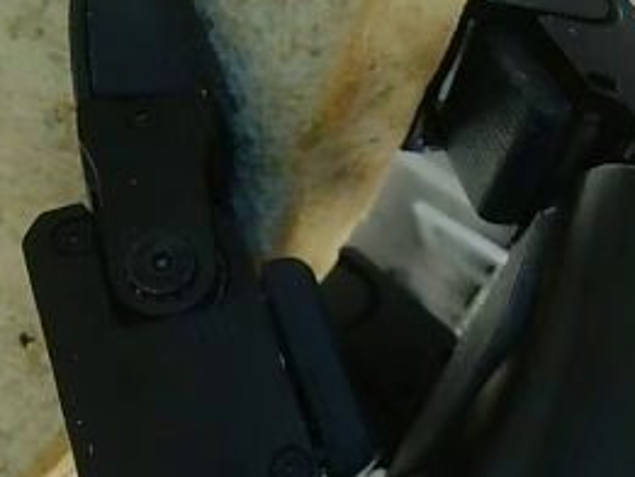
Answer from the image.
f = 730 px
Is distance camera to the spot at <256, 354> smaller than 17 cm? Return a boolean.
True
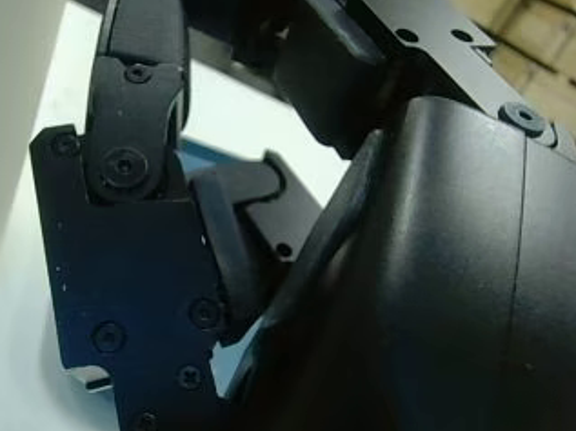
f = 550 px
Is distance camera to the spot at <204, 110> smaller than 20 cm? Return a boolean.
False
